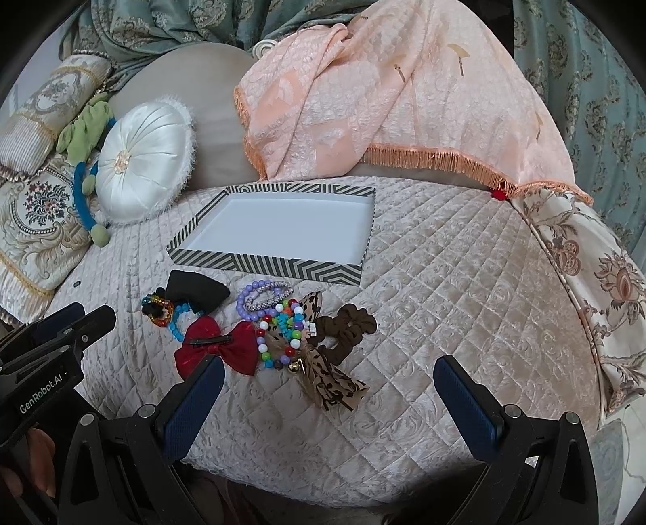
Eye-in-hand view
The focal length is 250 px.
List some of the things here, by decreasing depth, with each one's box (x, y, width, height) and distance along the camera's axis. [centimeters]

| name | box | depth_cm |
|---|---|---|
| round white pillow | [96, 98, 99, 126] | 45.7 |
| striped white box lid | [166, 183, 209, 103] | 40.7 |
| blue beaded bracelet | [168, 303, 35, 40] | 29.9 |
| purple beaded bracelet | [236, 280, 57, 42] | 29.5 |
| brown scrunchie | [308, 303, 69, 62] | 26.2 |
| colorful beaded bracelet | [258, 298, 50, 71] | 25.6 |
| red hair bow | [174, 315, 84, 65] | 24.0 |
| leopard print scarf scrunchie | [265, 292, 104, 119] | 20.8 |

